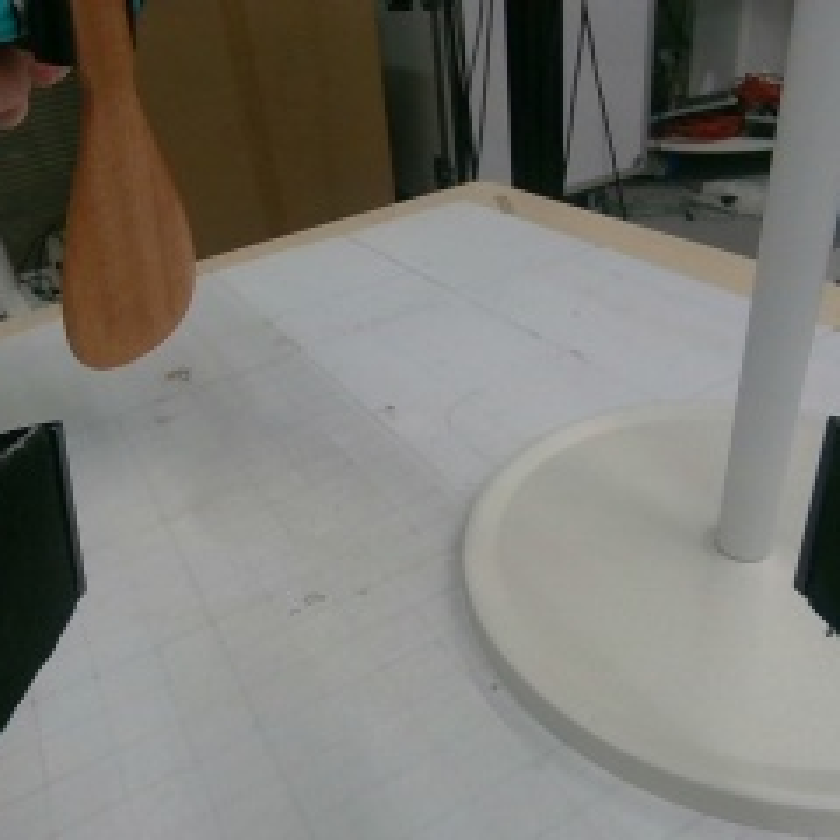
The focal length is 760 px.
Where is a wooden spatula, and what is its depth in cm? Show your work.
Pixel: (127, 236)
Edge pixels: (71, 183), (173, 183)
Apparent size = 173 − 71 = 102 px
True size ≈ 3.9 cm
Depth = focal length × true size ÷ apparent size = 760 × 3.9 ÷ 102 = 29.1 cm
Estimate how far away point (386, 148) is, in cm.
232.0
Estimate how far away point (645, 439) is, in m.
0.351
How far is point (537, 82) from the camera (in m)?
1.504
